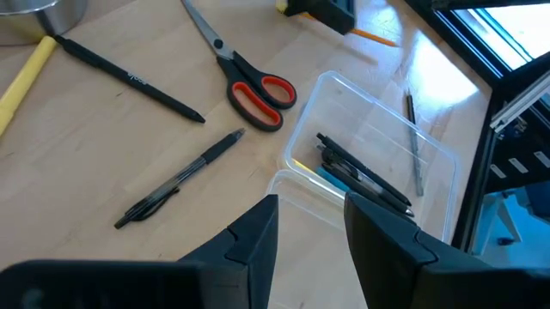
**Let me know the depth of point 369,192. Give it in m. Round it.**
0.33

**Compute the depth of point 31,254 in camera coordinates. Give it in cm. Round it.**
19

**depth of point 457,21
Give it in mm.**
544

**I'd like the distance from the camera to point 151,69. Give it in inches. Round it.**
11

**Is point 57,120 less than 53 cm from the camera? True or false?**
true

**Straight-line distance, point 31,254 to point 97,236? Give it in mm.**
40

